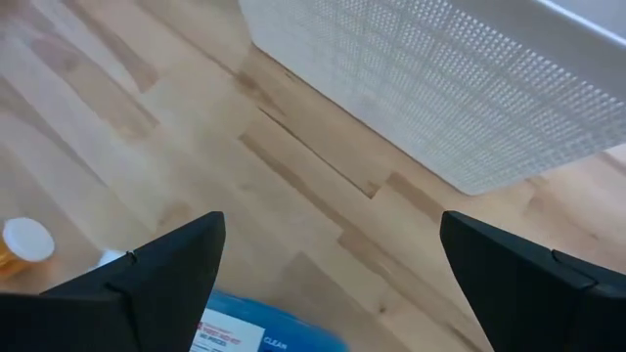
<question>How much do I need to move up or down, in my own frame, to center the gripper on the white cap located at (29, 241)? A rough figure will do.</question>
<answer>down: 10 cm</answer>
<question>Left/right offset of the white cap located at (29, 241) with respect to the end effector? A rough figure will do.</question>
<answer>left: 27 cm</answer>
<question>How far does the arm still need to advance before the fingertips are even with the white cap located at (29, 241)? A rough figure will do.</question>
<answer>15 cm</answer>
